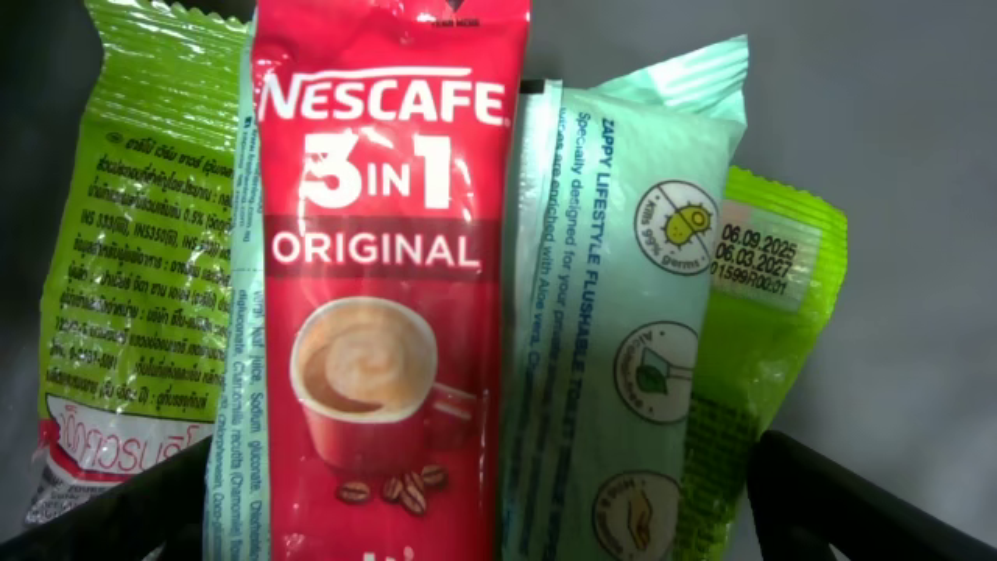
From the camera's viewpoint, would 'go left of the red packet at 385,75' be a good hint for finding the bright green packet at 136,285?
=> Yes.
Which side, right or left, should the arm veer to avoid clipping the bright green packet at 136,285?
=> Right.
